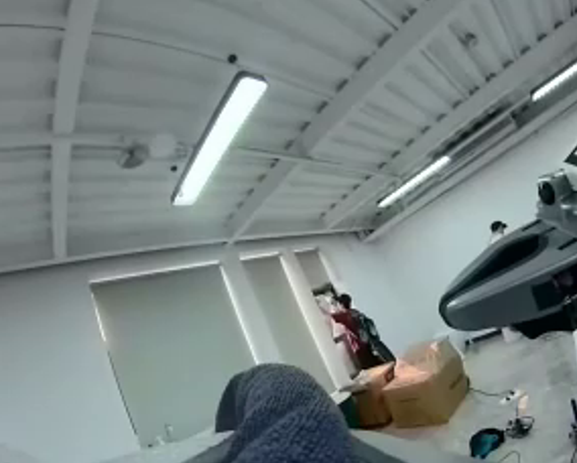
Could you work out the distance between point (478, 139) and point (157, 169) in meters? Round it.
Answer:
I get 3.9 m.
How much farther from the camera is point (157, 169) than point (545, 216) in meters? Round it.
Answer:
About 2.1 m.
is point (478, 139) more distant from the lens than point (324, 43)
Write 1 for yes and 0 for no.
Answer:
1
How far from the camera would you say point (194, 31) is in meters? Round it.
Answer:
About 1.5 m.
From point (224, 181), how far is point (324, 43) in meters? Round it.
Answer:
It's about 1.5 m.
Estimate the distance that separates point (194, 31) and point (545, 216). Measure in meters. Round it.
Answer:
Roughly 1.8 m.
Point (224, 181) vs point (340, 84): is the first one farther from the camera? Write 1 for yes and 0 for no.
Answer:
1
